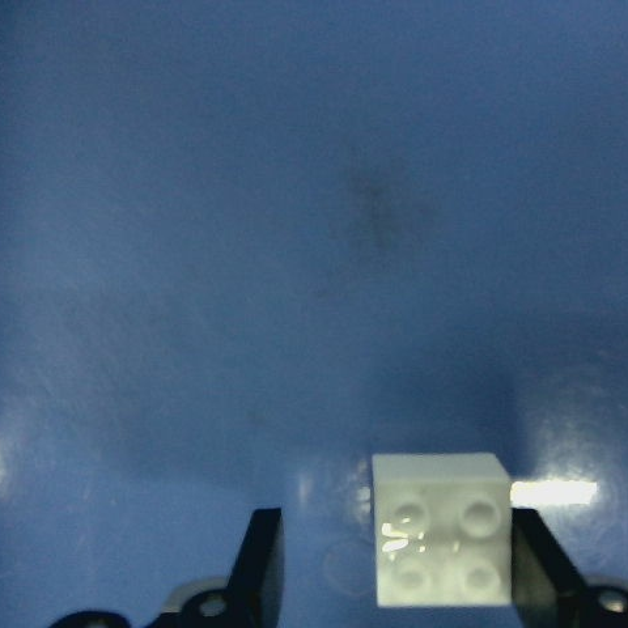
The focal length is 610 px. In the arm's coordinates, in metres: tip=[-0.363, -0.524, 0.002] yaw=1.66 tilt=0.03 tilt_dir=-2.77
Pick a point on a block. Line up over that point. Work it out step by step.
Block: at (444, 510)
Going straight down, the gripper lands at: (399, 534)
Error right in the picture ≈ 0.010 m
Error up in the picture ≈ 0.011 m
Picture right, in the arm's axes = (cos(yaw), sin(yaw)) = (cos(1.66), sin(1.66)) = (-0.089, 0.996)
Picture up, in the arm's axes = (-sin(yaw), cos(yaw)) = (-0.996, -0.089)
Move = error right · picture right + error up · picture up = 0.010 · (-0.089, 0.996) + 0.011 · (-0.996, -0.089) = (-0.012, 0.009) m
Target = tip + move = (-0.363, -0.524) + (-0.012, 0.009) = (-0.375, -0.515) m
Distance to move = √((-0.012)² + 0.009²) = 0.015 m
Lined up to begin with (within 0.02 m)? 0.015 < 0.02, so yes
